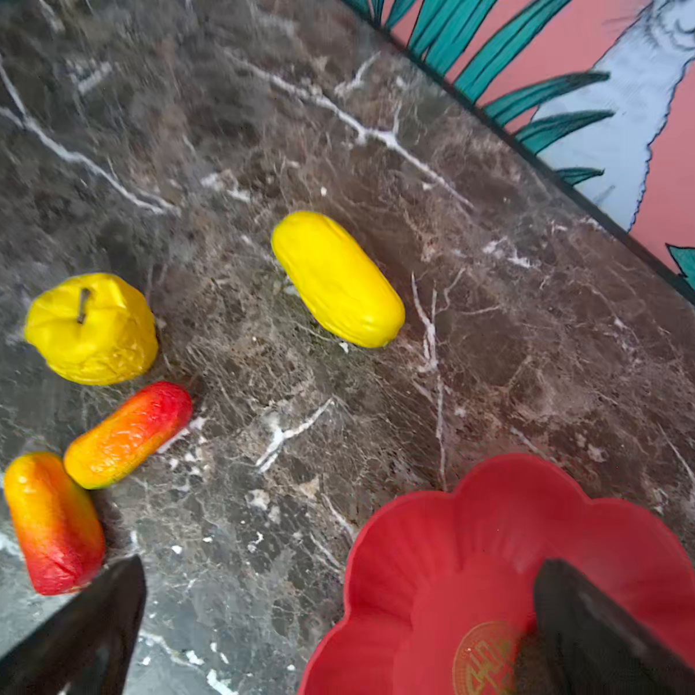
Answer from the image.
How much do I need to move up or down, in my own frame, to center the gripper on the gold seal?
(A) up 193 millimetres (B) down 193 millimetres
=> (B)
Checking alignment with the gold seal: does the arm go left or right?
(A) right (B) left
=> (A)
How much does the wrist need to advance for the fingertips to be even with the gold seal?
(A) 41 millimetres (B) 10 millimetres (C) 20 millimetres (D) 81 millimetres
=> (D)
